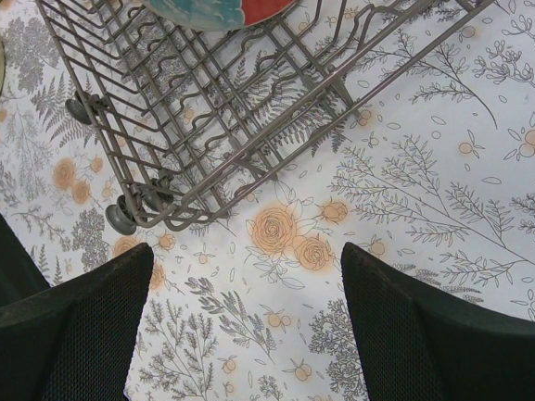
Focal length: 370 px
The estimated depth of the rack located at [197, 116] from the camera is 0.371 m.
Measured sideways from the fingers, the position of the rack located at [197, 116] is 0.052 m to the left.
